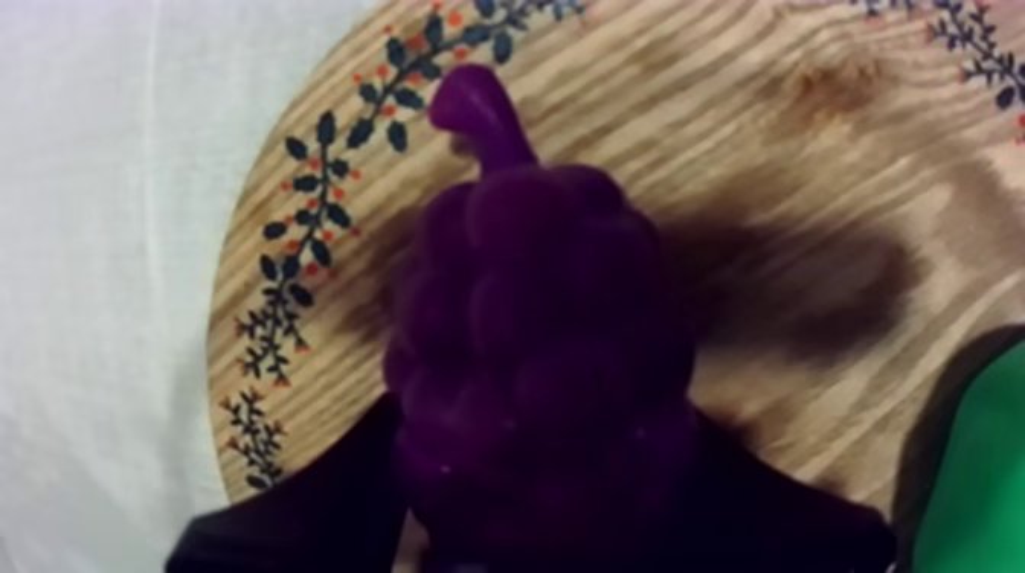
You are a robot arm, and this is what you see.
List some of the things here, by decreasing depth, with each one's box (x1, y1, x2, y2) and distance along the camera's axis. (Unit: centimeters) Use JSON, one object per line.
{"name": "round wooden board", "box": [209, 0, 1025, 511], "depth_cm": 13.4}
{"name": "green object", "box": [914, 343, 1025, 573], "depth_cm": 10.1}

